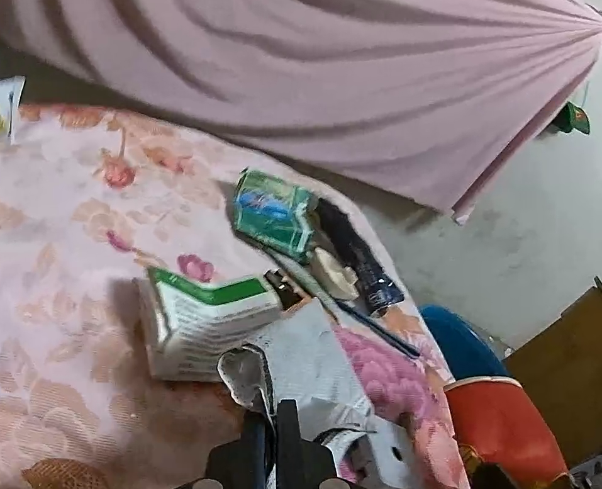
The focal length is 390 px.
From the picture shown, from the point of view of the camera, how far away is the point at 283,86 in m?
1.051

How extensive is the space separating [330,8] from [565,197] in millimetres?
1389

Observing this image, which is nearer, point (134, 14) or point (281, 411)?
point (281, 411)

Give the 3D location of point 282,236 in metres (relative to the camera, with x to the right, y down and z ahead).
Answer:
(-0.014, -0.006, 0.304)

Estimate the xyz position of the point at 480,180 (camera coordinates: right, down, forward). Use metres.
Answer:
(0.675, -0.260, 1.335)

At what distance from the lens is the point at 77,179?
0.660ft

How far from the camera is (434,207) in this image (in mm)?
1403

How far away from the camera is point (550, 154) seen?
4.554 ft

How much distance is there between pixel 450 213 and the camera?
4.667 feet

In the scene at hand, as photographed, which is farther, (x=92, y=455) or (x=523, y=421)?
(x=523, y=421)

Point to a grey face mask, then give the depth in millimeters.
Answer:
[306,359], 144 millimeters

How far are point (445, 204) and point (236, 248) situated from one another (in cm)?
129.3

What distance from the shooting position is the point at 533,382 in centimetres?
86.3

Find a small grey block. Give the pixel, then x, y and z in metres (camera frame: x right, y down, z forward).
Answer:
(389, 466), at (0.047, 0.107, 0.165)

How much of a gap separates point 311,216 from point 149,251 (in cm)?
18.7

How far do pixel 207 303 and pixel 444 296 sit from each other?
75.16 inches

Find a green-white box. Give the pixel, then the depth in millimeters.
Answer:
[200, 324], 153 millimeters

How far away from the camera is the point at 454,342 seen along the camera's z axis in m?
0.570

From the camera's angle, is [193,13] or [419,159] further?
[419,159]

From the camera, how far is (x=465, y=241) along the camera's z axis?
5.423 ft
